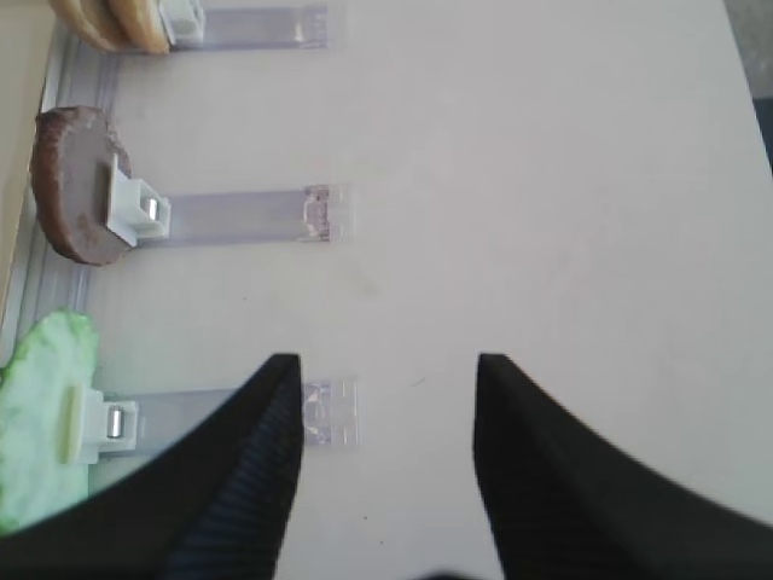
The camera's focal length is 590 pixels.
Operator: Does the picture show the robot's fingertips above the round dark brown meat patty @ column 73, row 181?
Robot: No
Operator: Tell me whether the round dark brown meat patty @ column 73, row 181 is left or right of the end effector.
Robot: Left
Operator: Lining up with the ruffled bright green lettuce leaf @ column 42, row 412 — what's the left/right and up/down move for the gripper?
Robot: Left by 15.6 centimeters and down by 9.0 centimeters
